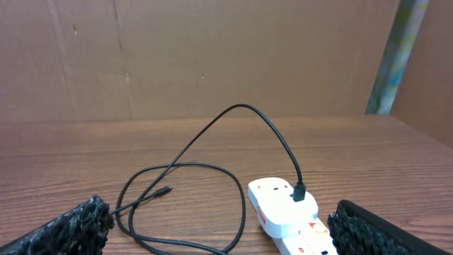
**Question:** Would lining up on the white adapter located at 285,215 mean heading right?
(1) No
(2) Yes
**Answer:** 2

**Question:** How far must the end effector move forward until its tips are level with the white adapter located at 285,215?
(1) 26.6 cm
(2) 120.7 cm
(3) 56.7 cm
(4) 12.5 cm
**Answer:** 4

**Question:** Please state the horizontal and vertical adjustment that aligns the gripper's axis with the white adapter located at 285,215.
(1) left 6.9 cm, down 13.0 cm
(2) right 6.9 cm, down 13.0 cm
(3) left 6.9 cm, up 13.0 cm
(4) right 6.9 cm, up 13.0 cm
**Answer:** 2

